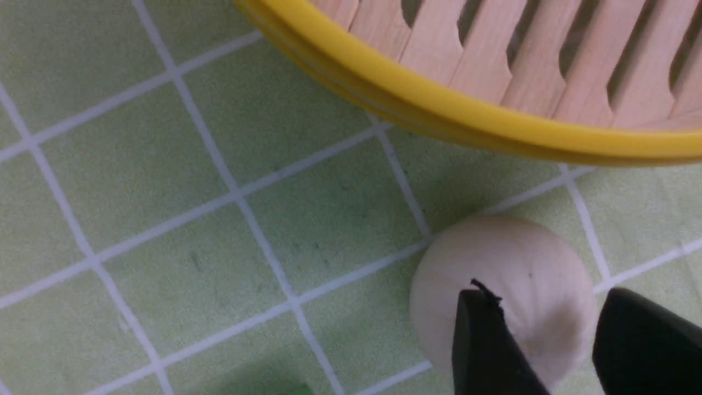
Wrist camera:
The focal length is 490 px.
Query: Estimate how far from the lens the point at (174, 201) is.
Result: 15.1 cm
Query: Less than 37 cm from the camera: is that where the point at (597, 171) is? Write 1 for yes and 0 for no.
Result: 1
Query: So how far away from us is the point at (293, 205) in this picture?
Result: 15.3 cm
